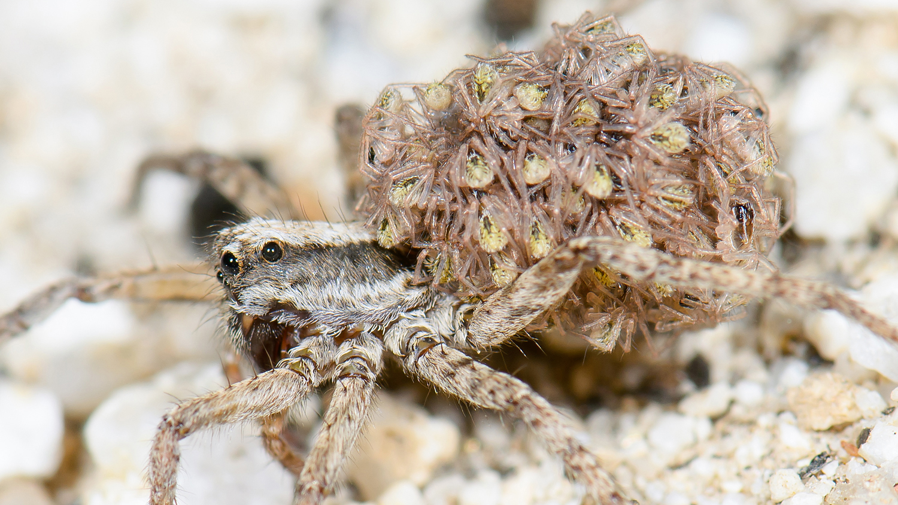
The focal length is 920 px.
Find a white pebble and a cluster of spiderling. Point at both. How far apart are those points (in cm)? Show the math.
White pebble: at (400, 447), depth ≈ 2.6 cm
Cluster of spiderling: at (575, 175), depth ≈ 2.3 cm
Offset across the image ≈ 0.9 cm
Depth offset = 2.6 − 2.3 = 0.3 cm
Distance = √(offset across the image² + depth offset²) = √(0.9² + 0.3²) = 0.9 cm
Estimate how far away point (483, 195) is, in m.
0.023
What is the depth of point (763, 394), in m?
0.025
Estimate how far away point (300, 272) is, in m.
0.025
